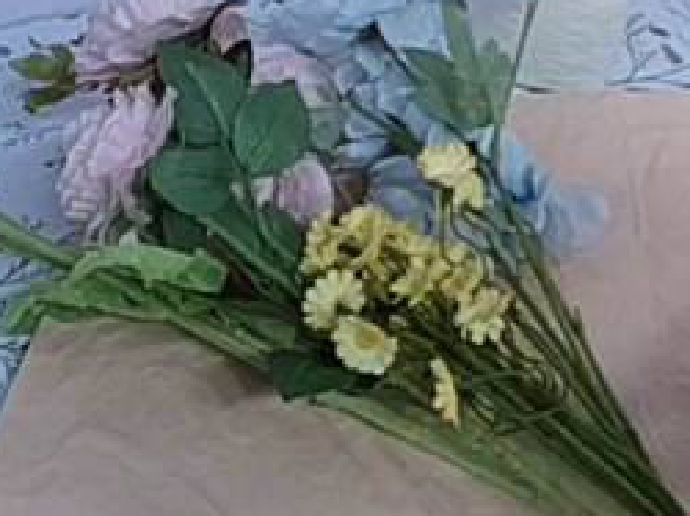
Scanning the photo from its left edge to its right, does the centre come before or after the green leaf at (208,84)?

after

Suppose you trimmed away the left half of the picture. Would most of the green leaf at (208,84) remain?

no

